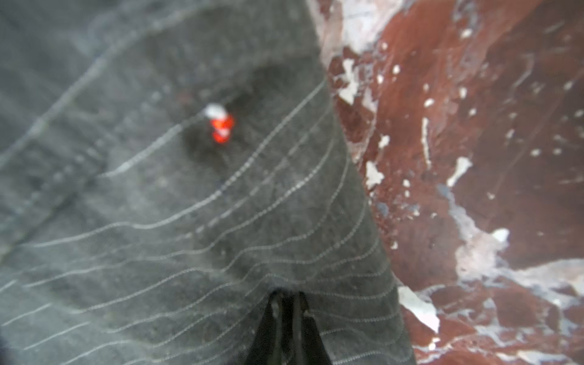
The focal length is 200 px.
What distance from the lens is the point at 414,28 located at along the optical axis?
0.062 m

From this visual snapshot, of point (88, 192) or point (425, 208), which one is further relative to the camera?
point (425, 208)

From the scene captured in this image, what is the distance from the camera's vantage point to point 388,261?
85 mm

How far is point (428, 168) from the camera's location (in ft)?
0.240

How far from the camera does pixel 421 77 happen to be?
0.066 metres

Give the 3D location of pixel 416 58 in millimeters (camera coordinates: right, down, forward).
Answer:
(42, -37, 64)

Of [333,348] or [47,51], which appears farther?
[333,348]

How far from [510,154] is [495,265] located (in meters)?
0.041

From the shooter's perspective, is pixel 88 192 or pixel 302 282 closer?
pixel 88 192

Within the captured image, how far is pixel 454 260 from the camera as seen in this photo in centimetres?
8.1

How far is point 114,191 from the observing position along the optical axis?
5.3cm

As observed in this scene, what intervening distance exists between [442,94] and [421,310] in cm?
8.4

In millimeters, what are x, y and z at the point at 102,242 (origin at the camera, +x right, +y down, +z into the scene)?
(-55, 16, 62)

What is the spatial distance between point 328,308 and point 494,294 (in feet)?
0.218

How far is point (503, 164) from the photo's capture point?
69 mm

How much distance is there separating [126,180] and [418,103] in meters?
0.089

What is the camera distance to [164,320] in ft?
0.275

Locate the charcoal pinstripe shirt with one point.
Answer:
(158, 221)
